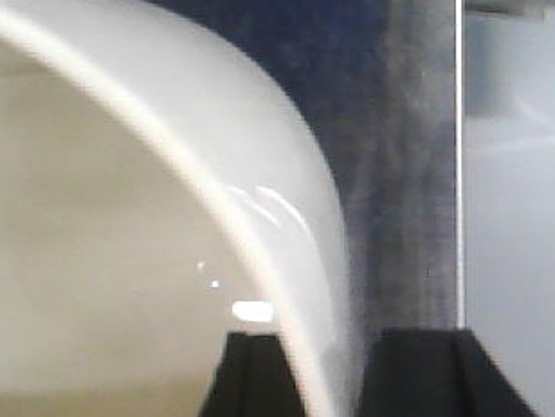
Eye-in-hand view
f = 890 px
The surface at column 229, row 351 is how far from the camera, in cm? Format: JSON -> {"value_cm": 10.6}
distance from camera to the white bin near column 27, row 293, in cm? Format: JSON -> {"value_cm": 18.2}
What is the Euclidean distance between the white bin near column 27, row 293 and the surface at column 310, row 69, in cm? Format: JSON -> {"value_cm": 13.7}
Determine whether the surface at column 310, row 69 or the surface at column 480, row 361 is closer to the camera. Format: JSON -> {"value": "surface at column 480, row 361"}
